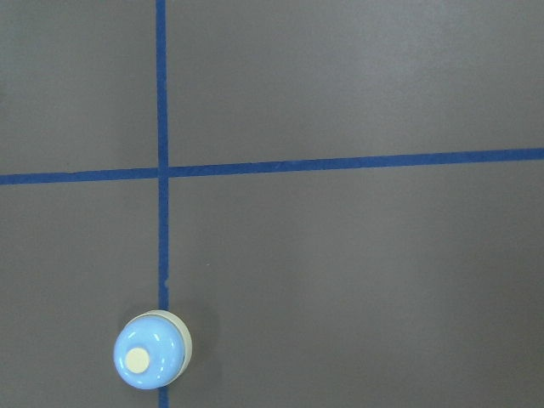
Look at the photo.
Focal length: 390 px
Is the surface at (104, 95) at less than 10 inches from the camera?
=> no
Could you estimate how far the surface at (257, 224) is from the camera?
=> roughly 13.9 inches
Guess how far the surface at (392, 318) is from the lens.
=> roughly 13.0 inches
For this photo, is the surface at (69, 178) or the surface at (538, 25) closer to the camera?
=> the surface at (538, 25)
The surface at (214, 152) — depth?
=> roughly 14.4 inches
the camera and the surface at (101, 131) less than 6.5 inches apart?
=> no
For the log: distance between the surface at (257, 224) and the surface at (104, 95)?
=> roughly 7.8 inches
